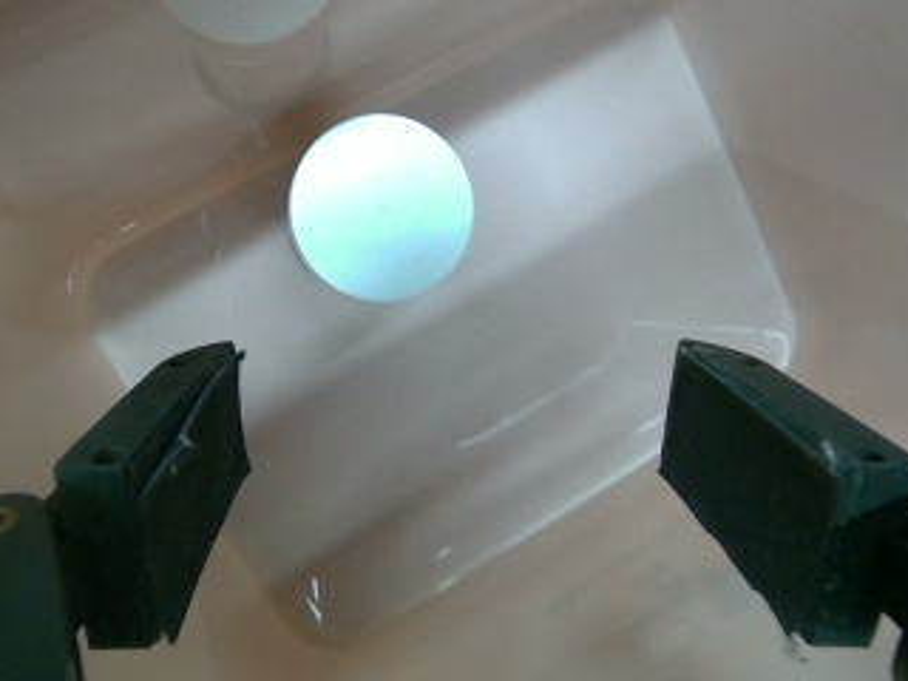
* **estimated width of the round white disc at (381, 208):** 4.0 cm
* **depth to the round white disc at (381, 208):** 13.3 cm
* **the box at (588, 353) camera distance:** 20.5 cm
